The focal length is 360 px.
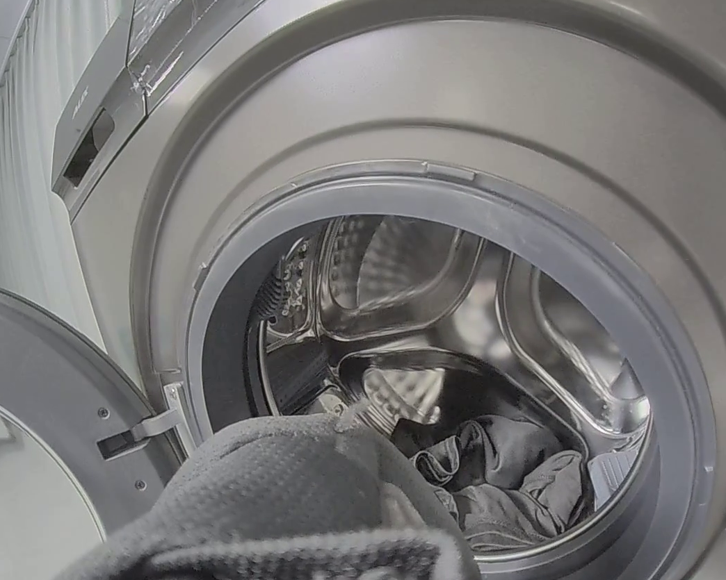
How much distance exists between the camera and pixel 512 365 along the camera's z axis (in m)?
0.408

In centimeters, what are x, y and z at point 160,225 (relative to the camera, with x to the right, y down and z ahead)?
(-14.1, -4.6, 22.9)

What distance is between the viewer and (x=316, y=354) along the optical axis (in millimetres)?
501

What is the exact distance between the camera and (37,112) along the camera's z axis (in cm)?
144.1

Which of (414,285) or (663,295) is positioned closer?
(663,295)

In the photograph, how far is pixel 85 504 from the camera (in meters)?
0.217

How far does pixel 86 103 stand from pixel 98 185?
0.075 metres

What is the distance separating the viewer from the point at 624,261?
108 mm

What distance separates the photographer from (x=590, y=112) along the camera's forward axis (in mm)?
103

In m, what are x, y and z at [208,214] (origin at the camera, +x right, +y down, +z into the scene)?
(-0.094, -0.046, 0.207)

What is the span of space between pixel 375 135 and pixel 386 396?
429 mm

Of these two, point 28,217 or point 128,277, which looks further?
point 28,217

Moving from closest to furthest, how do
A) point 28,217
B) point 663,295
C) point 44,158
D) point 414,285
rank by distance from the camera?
point 663,295
point 414,285
point 44,158
point 28,217

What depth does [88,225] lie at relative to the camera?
0.940 ft

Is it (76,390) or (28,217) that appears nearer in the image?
(76,390)

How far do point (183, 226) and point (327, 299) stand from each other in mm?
334

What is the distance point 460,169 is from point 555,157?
0.114 ft

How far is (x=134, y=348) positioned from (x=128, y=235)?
102 mm

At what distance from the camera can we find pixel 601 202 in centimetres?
11.0

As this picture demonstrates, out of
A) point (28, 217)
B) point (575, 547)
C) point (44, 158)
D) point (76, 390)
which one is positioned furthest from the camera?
point (28, 217)

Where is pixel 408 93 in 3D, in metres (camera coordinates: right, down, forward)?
(0.018, -0.078, 0.132)

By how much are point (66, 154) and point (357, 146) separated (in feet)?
1.023

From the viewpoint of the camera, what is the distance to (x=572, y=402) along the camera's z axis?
384 millimetres
